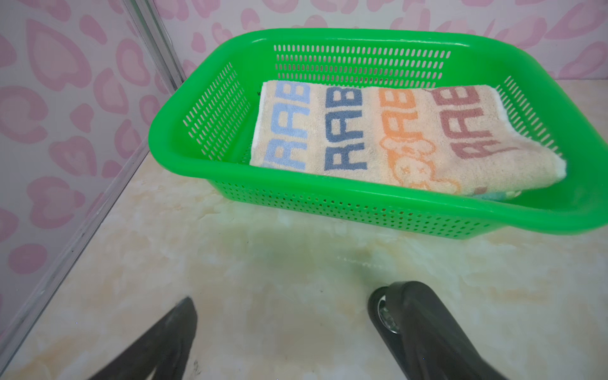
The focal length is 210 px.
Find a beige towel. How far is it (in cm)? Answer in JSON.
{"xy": [438, 140], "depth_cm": 22.5}
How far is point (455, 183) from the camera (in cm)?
19.3
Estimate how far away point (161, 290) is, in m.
0.212
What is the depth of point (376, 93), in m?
0.257
